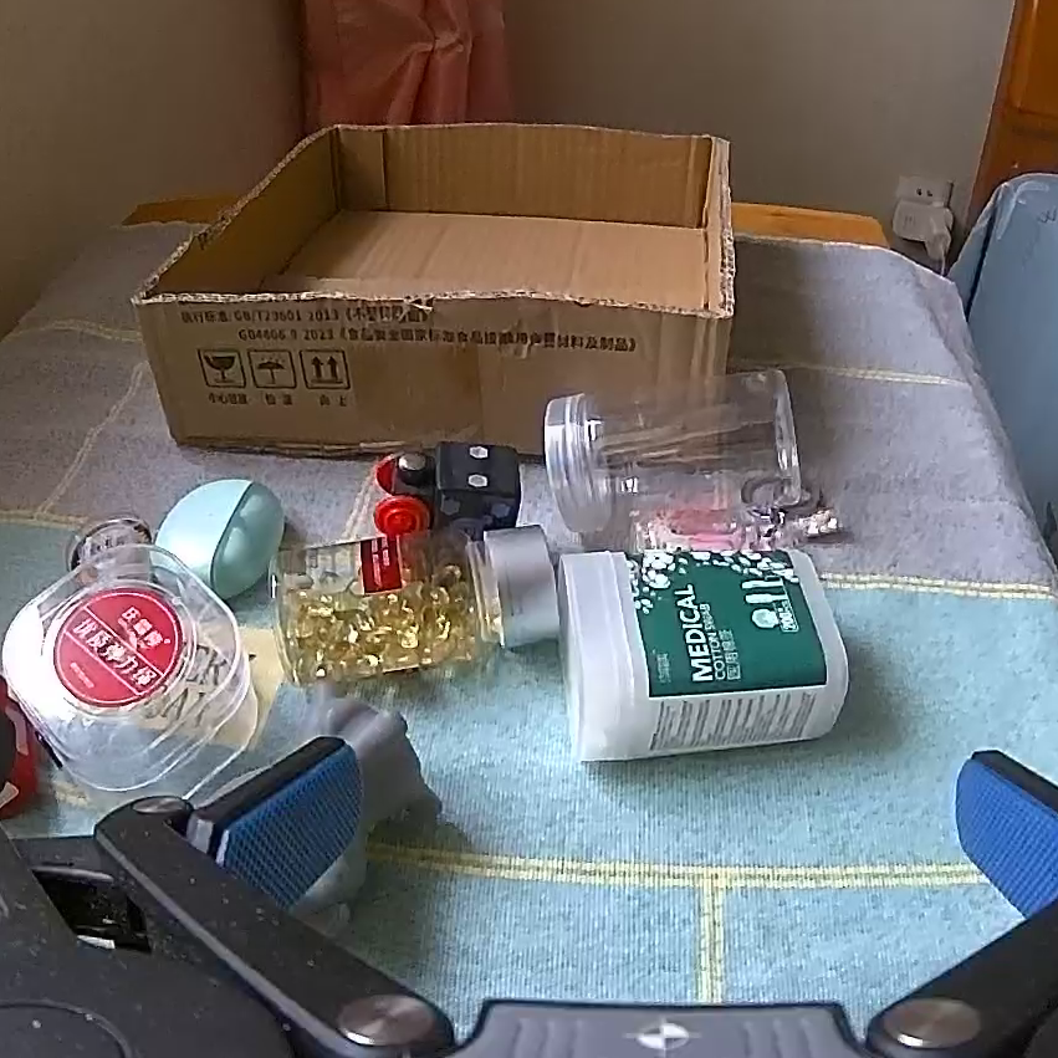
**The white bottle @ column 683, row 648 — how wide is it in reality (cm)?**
8.3

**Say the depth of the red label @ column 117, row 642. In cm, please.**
24.7

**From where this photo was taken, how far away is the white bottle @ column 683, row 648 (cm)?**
27.0

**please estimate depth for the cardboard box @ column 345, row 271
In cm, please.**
48.4

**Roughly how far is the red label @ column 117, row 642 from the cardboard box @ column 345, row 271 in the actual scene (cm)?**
29.9

